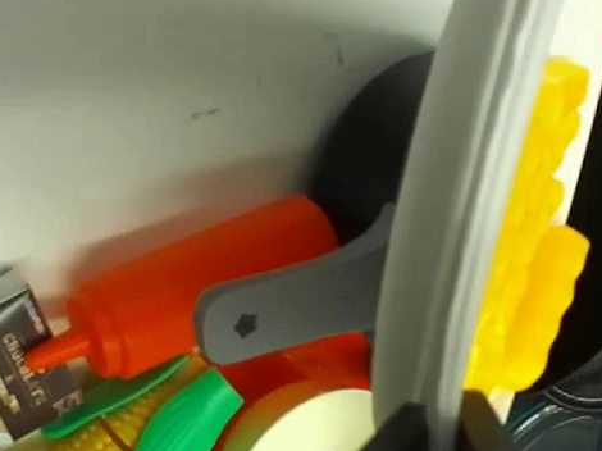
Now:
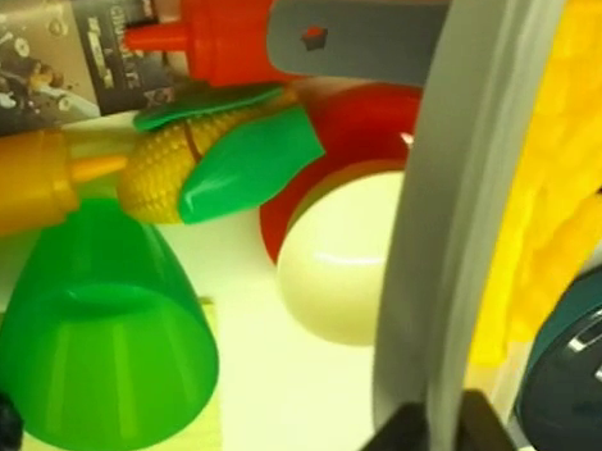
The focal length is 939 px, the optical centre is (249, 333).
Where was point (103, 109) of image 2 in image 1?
[14, 434]
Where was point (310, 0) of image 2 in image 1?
[235, 292]
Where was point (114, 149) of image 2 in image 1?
out of view
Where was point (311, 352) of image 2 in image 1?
out of view
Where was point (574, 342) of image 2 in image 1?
out of view
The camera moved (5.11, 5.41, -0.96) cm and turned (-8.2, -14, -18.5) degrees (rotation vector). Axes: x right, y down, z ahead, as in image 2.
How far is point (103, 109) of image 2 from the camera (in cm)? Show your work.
Match in image 1: (14, 434)
Lens distortion: small
Corrected for the turn = (14, 434) rotated by (8.2, 14, 18.5) degrees = (247, 259)
Shift in y = 259 − 109 = 150 px
Pixels from centre = 259 − 333 = -74 px
Depth = (focal length × move down − pixels from centre × move ahead) ÷ shift = (939 × 5.41 − (-74) × (-0.96)) ÷ 150 = (5079.99 − 71.04) ÷ 150 = 5008.95 ÷ 150 = 33.4 cm
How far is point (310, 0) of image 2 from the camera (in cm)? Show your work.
Match in image 1: (235, 292)
Lens distortion: small
Corrected for the turn = (235, 292) rotated by (8.2, 14, 18.5) degrees = (503, 190)
Shift in x = 503 − 310 = 193 px
Pixels from centre = 503 − 249 = 254 px
Depth = (focal length × move right − pixels from centre × move ahead) ÷ shift = (939 × 5.11 − 254 × (-0.96)) ÷ 193 = (4798.29 − (-243.84)) ÷ 193 = 5042.13 ÷ 193 = 26.1 cm
